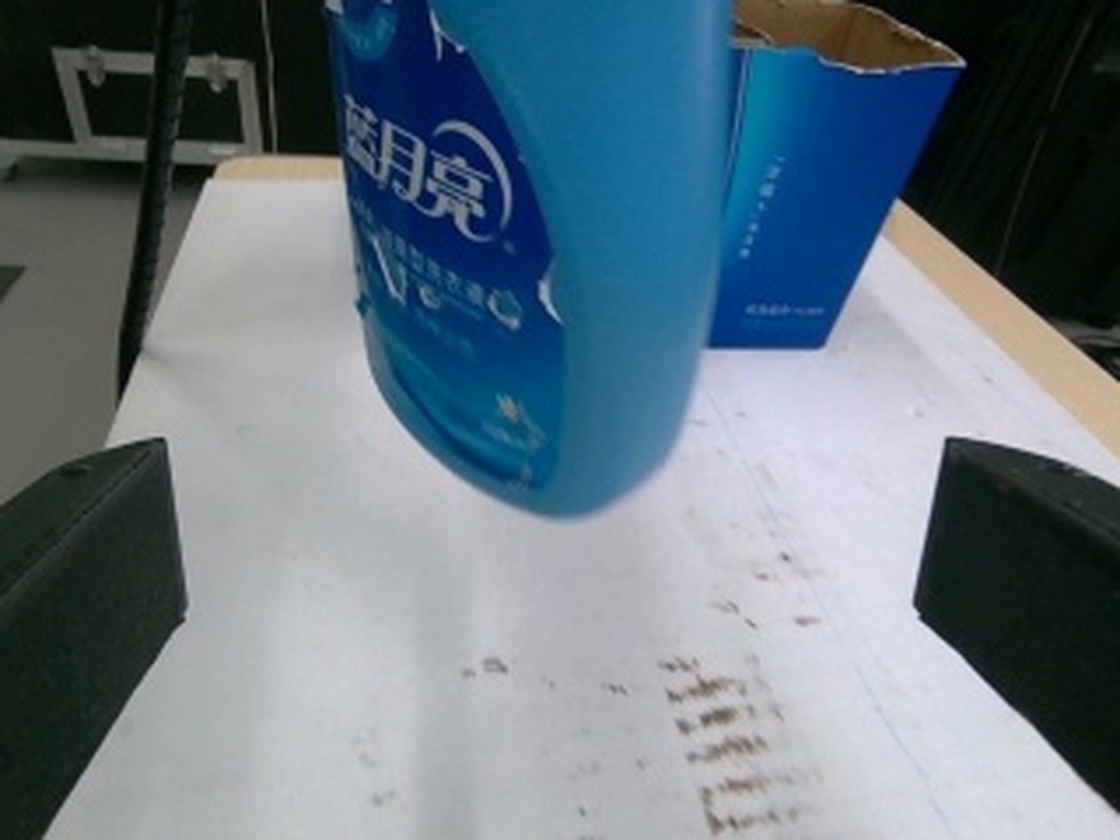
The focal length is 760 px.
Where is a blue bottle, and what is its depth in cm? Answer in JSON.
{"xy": [533, 110], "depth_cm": 9.5}
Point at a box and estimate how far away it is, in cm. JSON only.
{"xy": [848, 78], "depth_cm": 33.8}
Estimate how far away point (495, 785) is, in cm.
24.0
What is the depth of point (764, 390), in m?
0.411
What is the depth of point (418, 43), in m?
0.094
